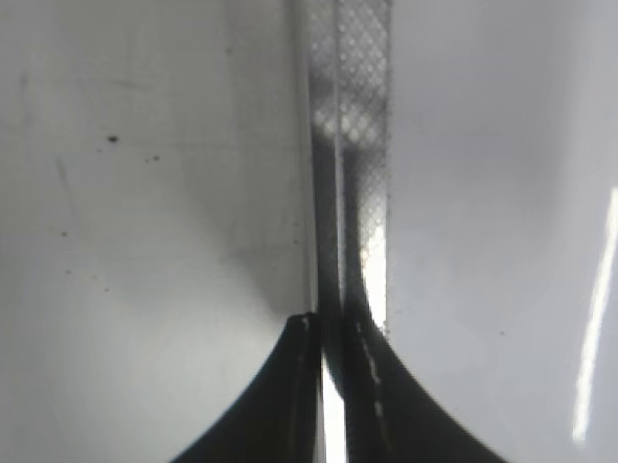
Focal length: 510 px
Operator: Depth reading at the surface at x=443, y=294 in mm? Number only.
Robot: 123
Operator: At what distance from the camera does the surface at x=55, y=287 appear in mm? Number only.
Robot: 119
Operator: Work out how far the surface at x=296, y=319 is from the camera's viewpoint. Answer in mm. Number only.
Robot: 115
